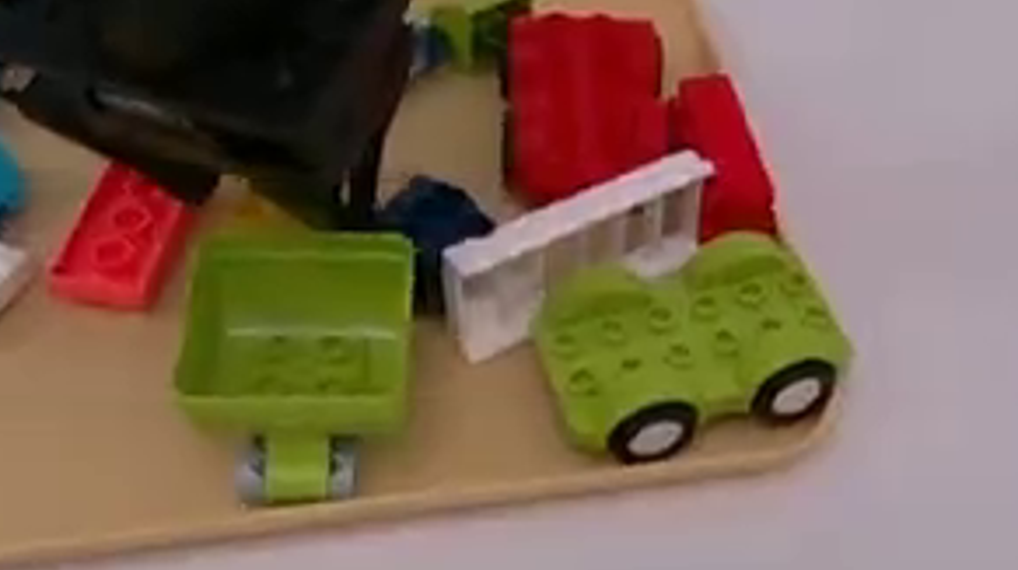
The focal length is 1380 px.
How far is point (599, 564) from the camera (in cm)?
40.7
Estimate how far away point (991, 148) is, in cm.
55.6
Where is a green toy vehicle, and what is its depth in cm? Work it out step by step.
Location: (645, 358)
Edges: (551, 384), (828, 308)
Apparent span = sqrt((828 - 551)^2 + (384 - 308)^2) = 287 px
True span ≈ 9.1 cm
Depth = focal length * true span / apparent span = 1380 * 9.1 / 287 = 43.8 cm
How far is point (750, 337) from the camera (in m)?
0.435
